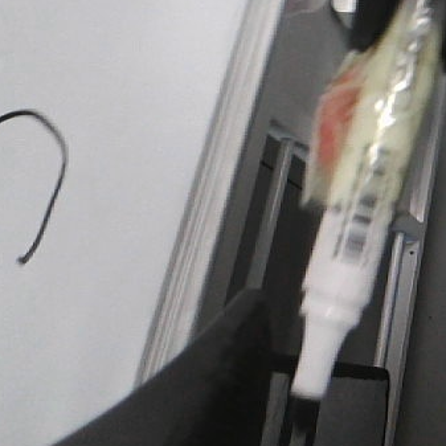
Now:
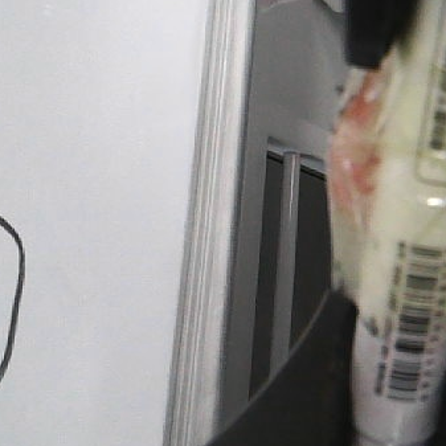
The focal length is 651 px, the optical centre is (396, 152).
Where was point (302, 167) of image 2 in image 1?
[293, 154]
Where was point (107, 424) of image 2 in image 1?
[106, 314]
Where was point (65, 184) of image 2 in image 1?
[107, 114]
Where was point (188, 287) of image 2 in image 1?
[189, 218]
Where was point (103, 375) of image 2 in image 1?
[110, 273]
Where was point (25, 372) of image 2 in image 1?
[49, 257]
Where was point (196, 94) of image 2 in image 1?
[223, 64]
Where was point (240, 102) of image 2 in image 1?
[257, 77]
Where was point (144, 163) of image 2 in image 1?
[172, 111]
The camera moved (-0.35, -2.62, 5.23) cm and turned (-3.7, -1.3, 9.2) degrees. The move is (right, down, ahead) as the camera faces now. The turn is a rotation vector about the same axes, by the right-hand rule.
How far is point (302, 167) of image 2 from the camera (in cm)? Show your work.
Match in image 1: (293, 154)
Lens distortion: small
Without the rotation = (293, 154) rotated by (3.7, 1.3, -9.2) degrees = (306, 127)
Disparity in y = 127 - 167 = -40 px
Pixels from centre = 127 - 152 = -25 px
Depth = (focal length · move down - pixels from centre · move ahead) / disparity = (651 · (-2.62) - (-25) · 5.23) / (-40) = (-1705.62 - (-130.75)) / (-40) = -1574.87 / (-40) = 39.4 cm
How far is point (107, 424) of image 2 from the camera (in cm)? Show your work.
Match in image 1: (106, 314)
Lens distortion: small
Without the rotation = (106, 314) rotated by (3.7, 1.3, -9.2) degrees = (153, 311)
Disparity in y = 311 - 424 = -113 px
Pixels from centre = 311 - 152 = 159 px
Depth = (focal length · move down - pixels from centre · move ahead) / disparity = (651 · (-2.62) - 159 · 5.23) / (-113) = (-1705.62 - 831.57) / (-113) = -2537.19 / (-113) = 22.5 cm
